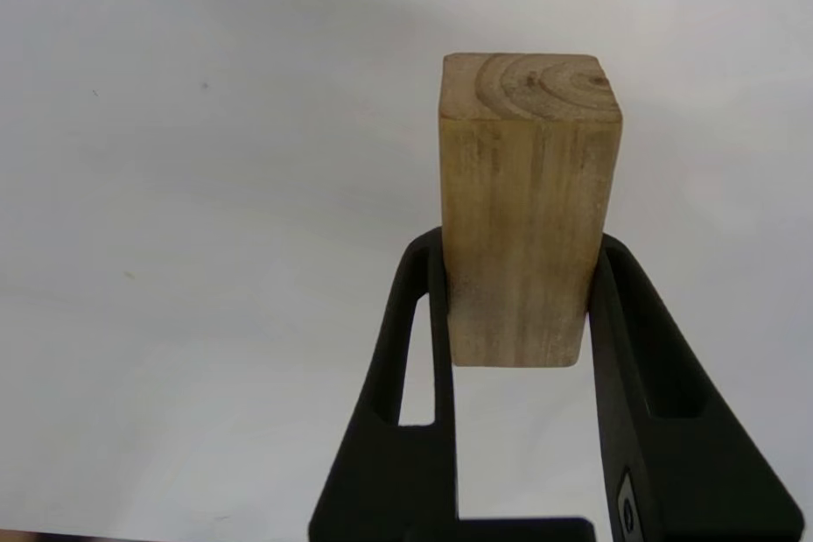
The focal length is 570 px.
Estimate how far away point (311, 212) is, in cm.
21.2
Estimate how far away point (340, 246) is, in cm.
22.1
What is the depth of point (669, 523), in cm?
6.2
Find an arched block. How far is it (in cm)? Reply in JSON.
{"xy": [529, 202], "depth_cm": 9.7}
